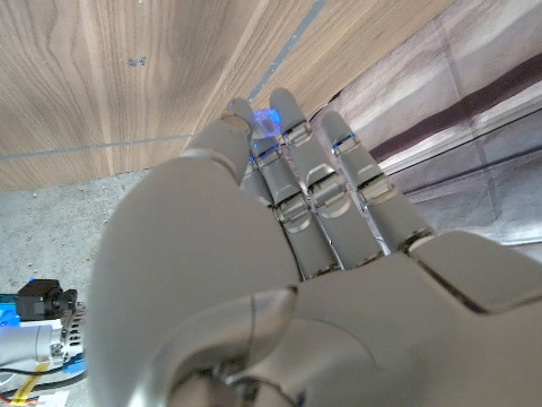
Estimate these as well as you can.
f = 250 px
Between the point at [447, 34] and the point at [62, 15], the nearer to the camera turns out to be the point at [62, 15].
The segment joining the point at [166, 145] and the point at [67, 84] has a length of 11.8 in.
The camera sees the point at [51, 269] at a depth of 25.2 in.
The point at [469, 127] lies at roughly 16.6 in from the camera.
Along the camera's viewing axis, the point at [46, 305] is 9.3 in out.
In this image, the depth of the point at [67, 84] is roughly 13.2 in.
